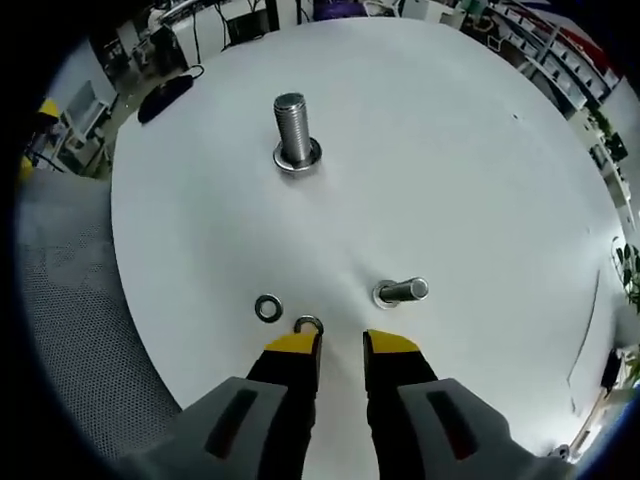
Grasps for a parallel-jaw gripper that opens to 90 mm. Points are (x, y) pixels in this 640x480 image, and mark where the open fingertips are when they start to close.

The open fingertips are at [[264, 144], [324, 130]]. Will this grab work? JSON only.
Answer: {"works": true}

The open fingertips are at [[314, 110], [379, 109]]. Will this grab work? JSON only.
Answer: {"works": false, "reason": "misses"}

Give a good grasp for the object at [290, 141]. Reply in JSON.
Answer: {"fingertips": [[258, 138], [331, 130]]}

